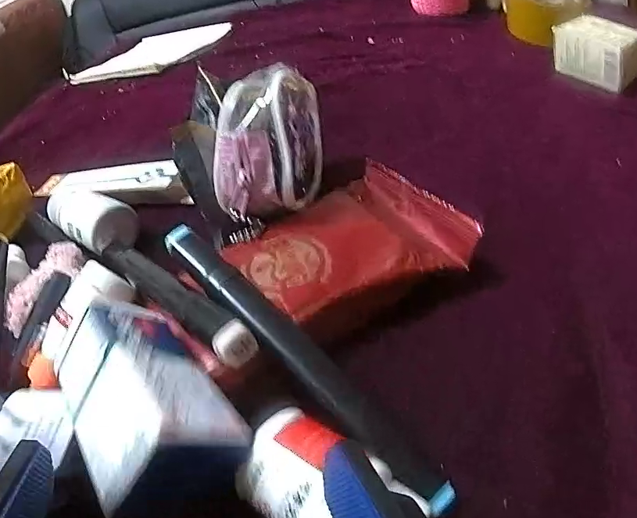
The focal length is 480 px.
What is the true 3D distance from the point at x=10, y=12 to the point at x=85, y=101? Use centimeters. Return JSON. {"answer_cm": 131.3}
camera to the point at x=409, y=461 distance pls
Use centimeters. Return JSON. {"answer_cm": 13.2}
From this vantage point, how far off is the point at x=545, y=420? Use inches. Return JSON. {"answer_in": 6.0}
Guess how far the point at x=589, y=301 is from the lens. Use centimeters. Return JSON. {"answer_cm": 18.9}
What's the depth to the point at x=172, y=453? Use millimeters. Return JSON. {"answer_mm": 115}
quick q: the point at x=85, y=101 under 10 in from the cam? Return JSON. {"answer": false}
